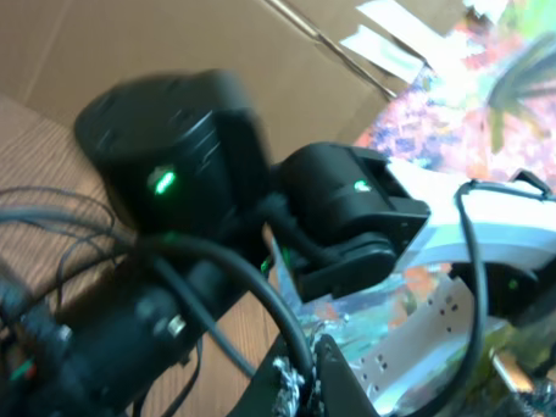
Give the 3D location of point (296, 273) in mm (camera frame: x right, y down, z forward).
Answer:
(10, 33, 201)

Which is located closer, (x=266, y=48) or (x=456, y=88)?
(x=266, y=48)

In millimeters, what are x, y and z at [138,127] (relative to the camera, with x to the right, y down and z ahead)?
(-53, -31, 156)

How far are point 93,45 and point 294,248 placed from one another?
2.346 feet

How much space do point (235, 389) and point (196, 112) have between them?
529 millimetres

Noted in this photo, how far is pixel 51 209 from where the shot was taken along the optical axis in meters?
0.64

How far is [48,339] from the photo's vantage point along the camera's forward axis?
166mm

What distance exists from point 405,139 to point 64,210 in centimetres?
71.5

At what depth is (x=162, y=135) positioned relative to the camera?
0.493 ft

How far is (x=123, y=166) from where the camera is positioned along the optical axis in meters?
0.15

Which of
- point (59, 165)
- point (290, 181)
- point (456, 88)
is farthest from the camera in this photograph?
point (456, 88)

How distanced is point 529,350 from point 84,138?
1671 mm

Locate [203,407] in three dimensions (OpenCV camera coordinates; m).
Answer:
(-0.099, 0.267, 0.536)

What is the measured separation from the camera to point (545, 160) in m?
1.00

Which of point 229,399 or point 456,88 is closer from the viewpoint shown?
point 229,399

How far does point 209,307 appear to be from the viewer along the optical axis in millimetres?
197

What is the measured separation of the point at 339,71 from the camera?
812mm

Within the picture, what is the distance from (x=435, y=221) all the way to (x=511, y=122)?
865 mm

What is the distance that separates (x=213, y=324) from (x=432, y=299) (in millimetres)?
284

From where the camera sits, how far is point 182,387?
54.2cm

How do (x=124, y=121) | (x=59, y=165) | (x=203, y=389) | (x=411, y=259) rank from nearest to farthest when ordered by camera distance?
(x=124, y=121) < (x=411, y=259) < (x=203, y=389) < (x=59, y=165)

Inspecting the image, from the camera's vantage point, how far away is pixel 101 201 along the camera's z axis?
726mm

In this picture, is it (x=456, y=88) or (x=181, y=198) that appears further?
(x=456, y=88)
